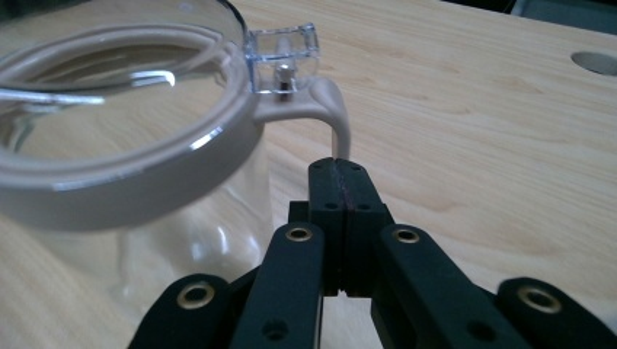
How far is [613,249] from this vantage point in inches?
6.23

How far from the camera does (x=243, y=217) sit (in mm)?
170

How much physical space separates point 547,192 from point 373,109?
0.122 meters

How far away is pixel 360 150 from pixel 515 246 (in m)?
0.100

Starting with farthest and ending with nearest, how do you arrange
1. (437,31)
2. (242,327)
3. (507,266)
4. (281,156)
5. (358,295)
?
(437,31) > (281,156) > (507,266) > (358,295) > (242,327)

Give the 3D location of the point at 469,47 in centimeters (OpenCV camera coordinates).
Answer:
(16.0, -12.6, 31.2)

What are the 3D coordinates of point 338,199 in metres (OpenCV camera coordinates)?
(0.008, 0.007, 0.084)

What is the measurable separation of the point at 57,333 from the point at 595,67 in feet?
1.416

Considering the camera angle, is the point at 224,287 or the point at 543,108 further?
the point at 543,108

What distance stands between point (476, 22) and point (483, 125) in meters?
0.200

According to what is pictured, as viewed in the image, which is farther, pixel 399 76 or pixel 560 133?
pixel 399 76

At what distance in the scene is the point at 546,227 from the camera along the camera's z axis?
16.7 centimetres

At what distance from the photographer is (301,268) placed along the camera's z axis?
0.062 metres

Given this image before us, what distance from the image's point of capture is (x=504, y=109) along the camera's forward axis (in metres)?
0.240

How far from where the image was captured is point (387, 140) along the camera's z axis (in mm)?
213

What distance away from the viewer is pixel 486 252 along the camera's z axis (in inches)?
6.16

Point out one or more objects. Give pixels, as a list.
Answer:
- clear latch block (283, 48)
- clear glass jar (131, 181)

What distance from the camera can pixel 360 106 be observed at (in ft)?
0.785
